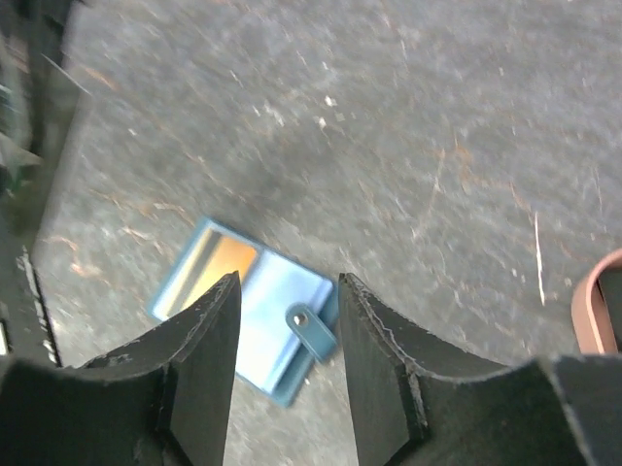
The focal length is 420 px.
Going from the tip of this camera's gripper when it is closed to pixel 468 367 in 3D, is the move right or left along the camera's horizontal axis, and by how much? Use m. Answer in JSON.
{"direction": "right", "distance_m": 0.035}

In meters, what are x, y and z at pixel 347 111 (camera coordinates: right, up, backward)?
(0.035, 0.117, -0.404)

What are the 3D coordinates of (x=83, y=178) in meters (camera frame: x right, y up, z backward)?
(-0.257, 0.062, -0.461)

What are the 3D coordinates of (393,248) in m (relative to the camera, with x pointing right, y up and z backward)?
(0.066, -0.012, -0.344)

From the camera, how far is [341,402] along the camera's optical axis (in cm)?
31.1

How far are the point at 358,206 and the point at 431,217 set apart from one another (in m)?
0.061

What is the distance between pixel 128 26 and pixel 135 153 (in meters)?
0.208

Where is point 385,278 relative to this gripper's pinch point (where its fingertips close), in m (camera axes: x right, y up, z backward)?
(0.067, -0.019, -0.187)

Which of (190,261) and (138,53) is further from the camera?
(138,53)

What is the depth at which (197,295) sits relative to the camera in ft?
1.177

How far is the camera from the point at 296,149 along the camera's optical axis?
0.402m

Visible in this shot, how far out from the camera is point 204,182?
0.416 m

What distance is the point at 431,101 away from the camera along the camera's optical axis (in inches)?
15.16

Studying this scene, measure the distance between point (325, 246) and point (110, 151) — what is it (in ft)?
0.920

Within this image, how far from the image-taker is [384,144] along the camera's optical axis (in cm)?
38.1

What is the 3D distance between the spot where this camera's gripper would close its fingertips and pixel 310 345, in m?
0.174

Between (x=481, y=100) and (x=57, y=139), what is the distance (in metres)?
0.333

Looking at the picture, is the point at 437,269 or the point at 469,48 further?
the point at 469,48

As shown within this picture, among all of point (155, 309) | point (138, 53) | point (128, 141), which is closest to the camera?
point (155, 309)

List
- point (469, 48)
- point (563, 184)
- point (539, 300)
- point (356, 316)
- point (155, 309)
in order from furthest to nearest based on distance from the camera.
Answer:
1. point (469, 48)
2. point (155, 309)
3. point (563, 184)
4. point (539, 300)
5. point (356, 316)

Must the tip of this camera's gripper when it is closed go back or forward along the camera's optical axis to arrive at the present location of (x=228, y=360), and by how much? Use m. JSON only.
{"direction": "back", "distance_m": 0.038}

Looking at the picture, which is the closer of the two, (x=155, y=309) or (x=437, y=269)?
(x=437, y=269)

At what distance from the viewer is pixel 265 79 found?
1.460 feet

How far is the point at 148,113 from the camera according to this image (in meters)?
0.471

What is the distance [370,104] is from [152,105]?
25.2 cm

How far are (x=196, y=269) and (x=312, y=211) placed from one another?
0.376ft

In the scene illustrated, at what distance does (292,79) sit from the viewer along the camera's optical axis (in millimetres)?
436
